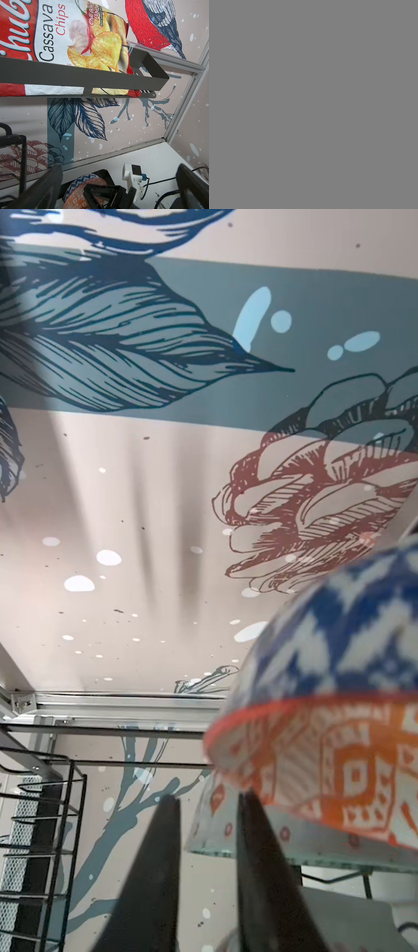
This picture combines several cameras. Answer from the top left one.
How far does the camera sit from the salmon-orange patterned bowl at (76,197) in centimetres?
around 26.3 centimeters
What translation, sideways and vertical only, points the jaws at the salmon-orange patterned bowl at (76,197) in centimetres?
left by 9.2 centimeters / down by 20.9 centimeters
